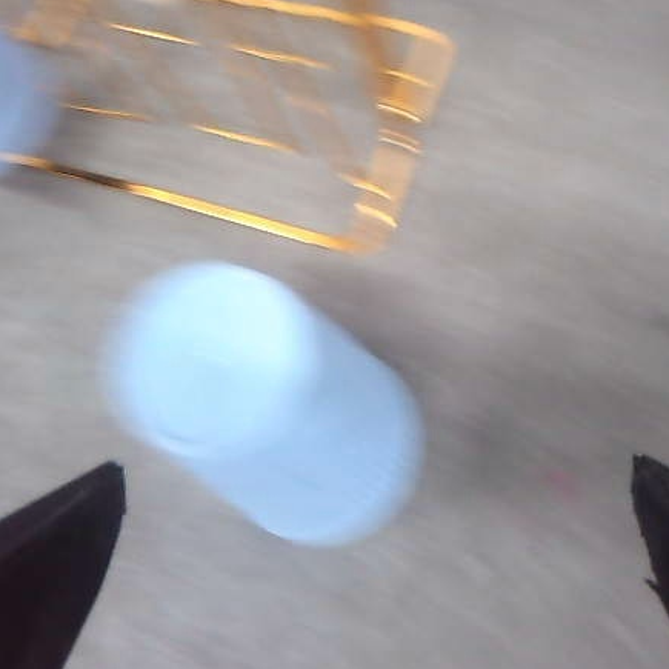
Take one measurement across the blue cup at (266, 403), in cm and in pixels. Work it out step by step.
Real span ≈ 6.1 cm
Edge pixels: (208, 484), (328, 318)
Span in the image = √((328 - 208)² + (484 - 318)²) = 205 px
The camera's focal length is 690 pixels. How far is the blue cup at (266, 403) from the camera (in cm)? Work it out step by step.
Distance from the camera = focal length · real span / span in the image = 690 · 6.1 / 205 = 20.5 cm
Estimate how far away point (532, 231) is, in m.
0.31
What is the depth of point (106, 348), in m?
0.33
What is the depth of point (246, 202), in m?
0.34
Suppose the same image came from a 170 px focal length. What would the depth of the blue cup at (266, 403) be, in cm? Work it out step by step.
Distance from the camera = focal length · real span / span in the image = 170 · 6.1 / 205 = 5.1 cm
